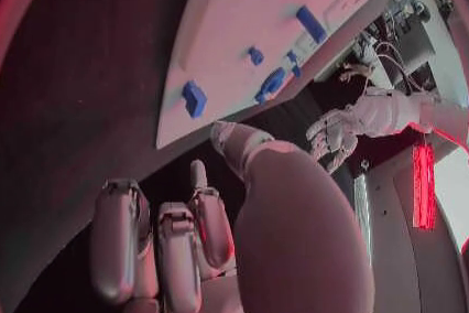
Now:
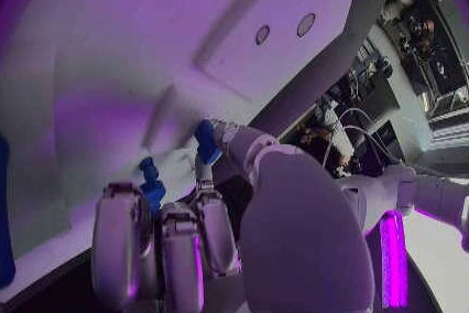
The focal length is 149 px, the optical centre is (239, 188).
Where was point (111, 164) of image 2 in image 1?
[283, 53]
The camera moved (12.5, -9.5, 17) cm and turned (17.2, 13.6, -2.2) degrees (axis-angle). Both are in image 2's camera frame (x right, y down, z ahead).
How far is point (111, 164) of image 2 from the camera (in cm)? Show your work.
Match in image 1: (283, 53)
Lens distortion: too large to triangulate
Estimated depth ≈ 9.1 cm
